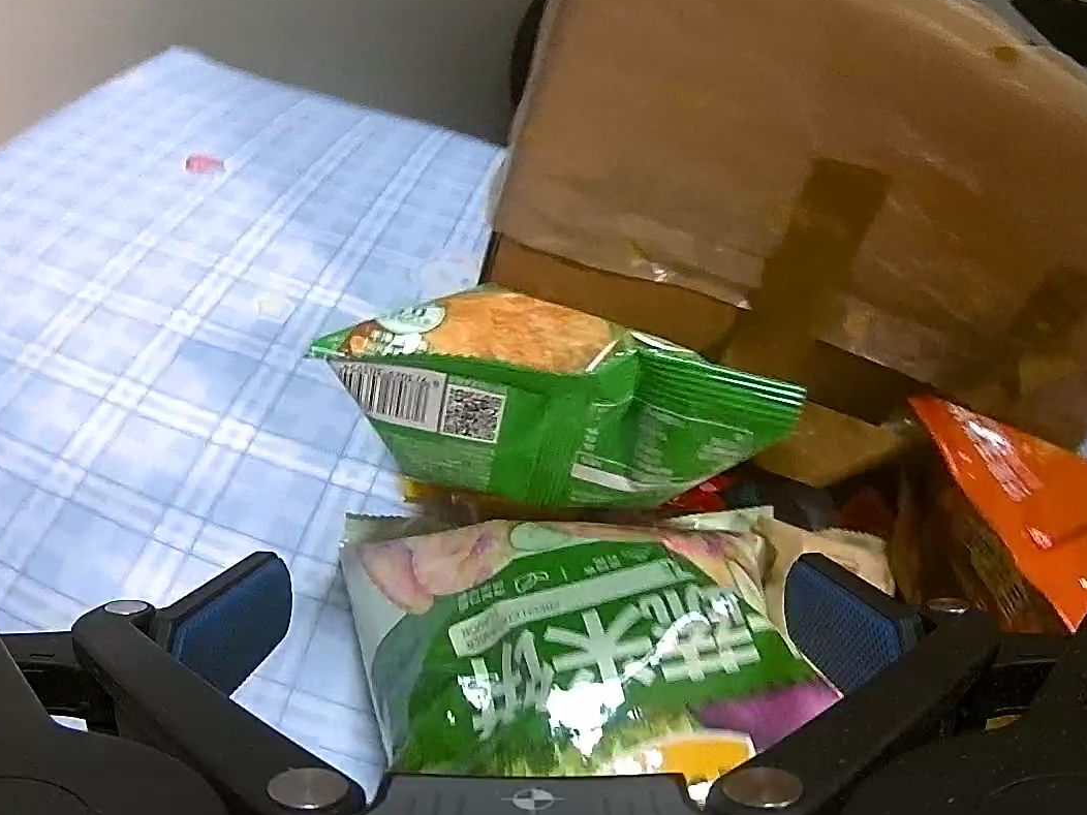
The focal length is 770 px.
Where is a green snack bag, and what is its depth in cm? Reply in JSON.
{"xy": [490, 389], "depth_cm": 19.7}
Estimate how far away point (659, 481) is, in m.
0.21
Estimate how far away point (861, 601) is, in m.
0.10
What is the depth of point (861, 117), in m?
0.20
